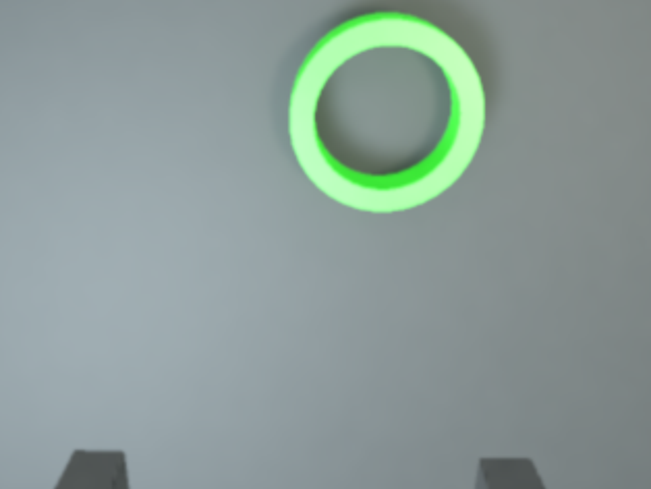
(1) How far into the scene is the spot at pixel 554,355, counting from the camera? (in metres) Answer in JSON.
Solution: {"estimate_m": 0.489}
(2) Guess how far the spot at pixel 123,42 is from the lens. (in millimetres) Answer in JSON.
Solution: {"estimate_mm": 405}
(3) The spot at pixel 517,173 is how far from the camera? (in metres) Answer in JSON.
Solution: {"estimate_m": 0.440}
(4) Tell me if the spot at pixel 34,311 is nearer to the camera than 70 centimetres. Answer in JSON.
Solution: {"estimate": true}
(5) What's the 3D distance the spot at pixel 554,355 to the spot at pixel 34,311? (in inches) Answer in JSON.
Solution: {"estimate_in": 12.9}
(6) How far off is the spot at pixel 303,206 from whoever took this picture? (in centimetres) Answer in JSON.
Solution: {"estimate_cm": 44.4}
